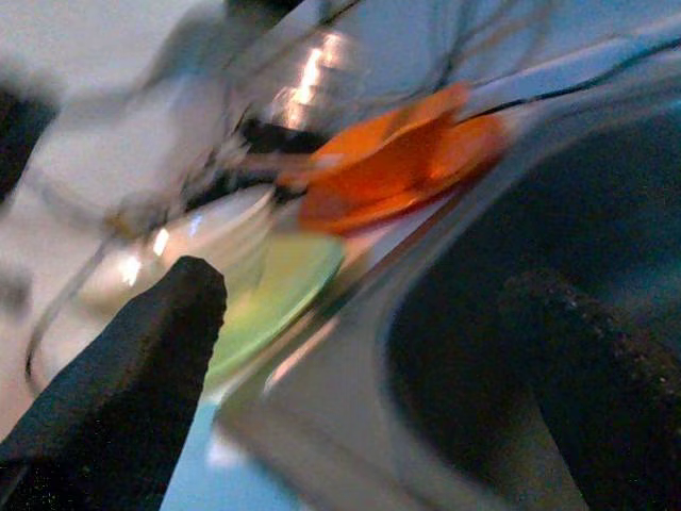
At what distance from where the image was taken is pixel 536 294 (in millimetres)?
84

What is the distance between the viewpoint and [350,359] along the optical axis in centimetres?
21.0

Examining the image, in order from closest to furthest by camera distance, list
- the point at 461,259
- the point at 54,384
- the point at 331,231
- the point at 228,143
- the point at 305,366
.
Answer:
the point at 54,384, the point at 305,366, the point at 461,259, the point at 331,231, the point at 228,143

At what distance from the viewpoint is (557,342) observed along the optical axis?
0.257 feet

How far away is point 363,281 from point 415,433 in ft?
0.41

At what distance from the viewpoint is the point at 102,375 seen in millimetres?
60

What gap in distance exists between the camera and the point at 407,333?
0.24m

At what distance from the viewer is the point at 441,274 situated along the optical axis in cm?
27.4

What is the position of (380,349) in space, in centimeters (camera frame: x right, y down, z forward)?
(2.2, 5.0, 21.5)

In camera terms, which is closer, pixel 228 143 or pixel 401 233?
pixel 401 233

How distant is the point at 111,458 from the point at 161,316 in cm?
2.2

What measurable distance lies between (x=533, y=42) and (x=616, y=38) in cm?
7.6

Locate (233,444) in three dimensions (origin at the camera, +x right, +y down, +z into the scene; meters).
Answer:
(-0.046, 0.087, 0.190)

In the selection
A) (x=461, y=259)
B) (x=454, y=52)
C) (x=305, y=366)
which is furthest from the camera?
(x=454, y=52)

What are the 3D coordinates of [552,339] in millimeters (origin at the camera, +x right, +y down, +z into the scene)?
(41, 17, 80)

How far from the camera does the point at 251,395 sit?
8.53 inches

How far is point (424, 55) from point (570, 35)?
0.540ft

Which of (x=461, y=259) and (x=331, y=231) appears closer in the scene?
(x=461, y=259)

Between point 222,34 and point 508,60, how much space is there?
2.023 feet

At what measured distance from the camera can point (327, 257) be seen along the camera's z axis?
30.4 cm

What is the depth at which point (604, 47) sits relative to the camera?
15.74 inches

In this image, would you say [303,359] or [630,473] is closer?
[630,473]

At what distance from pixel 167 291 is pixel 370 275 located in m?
0.21
